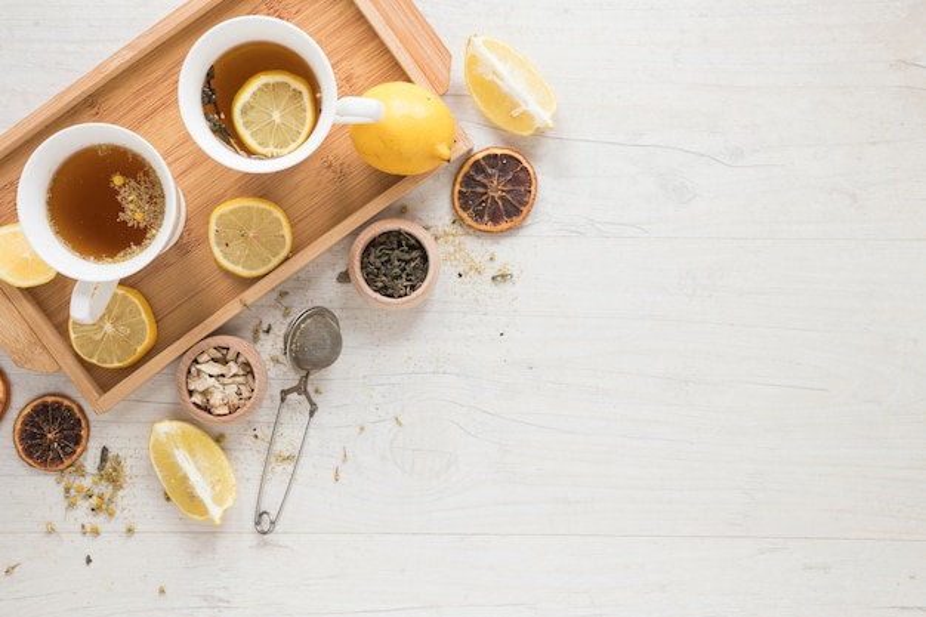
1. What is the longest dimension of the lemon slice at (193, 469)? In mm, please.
The true length of the lemon slice at (193, 469), not its pixel size, is 78 mm.
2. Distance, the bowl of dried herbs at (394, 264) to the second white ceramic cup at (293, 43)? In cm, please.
The bowl of dried herbs at (394, 264) and the second white ceramic cup at (293, 43) are 18 cm apart.
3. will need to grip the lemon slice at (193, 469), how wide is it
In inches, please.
The estimated width of the lemon slice at (193, 469) is 2 in.
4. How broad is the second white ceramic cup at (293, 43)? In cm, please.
The second white ceramic cup at (293, 43) is approximately 9 cm in width.
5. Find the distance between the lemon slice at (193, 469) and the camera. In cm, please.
The range from the camera to the lemon slice at (193, 469) is 88 cm.
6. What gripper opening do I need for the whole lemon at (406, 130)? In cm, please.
A grasp on the whole lemon at (406, 130) requires a jaw opening of about 6 cm.
